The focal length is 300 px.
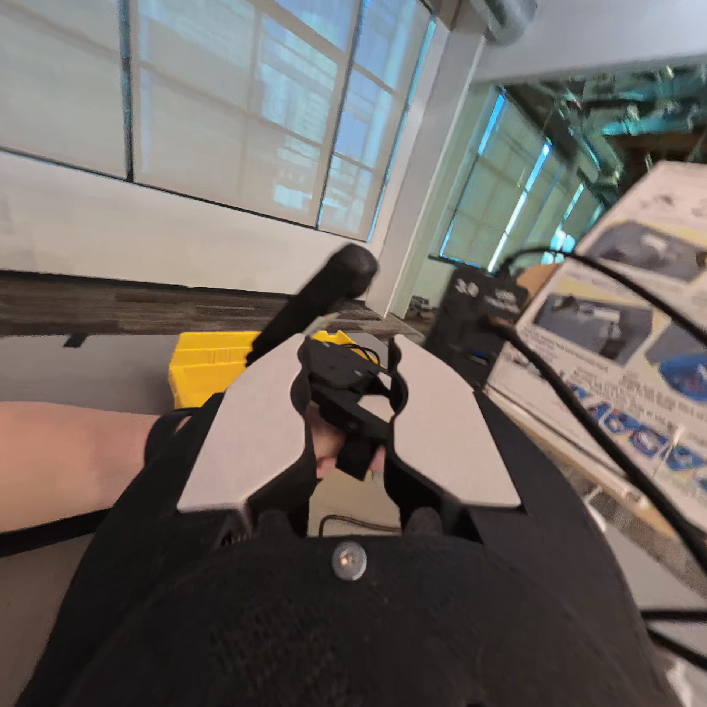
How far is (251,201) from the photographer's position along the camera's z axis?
2.60m

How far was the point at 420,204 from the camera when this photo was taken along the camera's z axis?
317.3 centimetres

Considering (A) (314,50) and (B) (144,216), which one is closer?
(B) (144,216)

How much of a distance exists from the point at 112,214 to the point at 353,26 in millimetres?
2407

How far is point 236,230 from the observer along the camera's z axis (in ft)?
8.53

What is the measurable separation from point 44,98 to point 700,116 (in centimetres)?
524.3

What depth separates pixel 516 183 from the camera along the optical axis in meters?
4.61

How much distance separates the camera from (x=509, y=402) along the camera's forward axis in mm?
428

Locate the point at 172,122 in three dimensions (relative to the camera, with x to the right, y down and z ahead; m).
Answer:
(-1.262, -1.614, 2.072)

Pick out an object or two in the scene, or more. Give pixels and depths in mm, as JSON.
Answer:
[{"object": "instruction sheet", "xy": [631, 344], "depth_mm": 371}, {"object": "plug", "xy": [493, 321], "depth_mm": 177}, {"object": "yellow bin", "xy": [206, 363], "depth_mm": 459}]

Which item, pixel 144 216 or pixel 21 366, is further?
pixel 144 216

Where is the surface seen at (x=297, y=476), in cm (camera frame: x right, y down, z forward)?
(-1.3, 2.9, 7.1)

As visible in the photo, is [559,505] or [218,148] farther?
[218,148]

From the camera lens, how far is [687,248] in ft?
1.23

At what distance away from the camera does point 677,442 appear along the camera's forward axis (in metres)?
0.33

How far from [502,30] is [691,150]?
3.78 meters

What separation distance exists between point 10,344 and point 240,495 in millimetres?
609

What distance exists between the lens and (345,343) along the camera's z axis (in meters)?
0.57
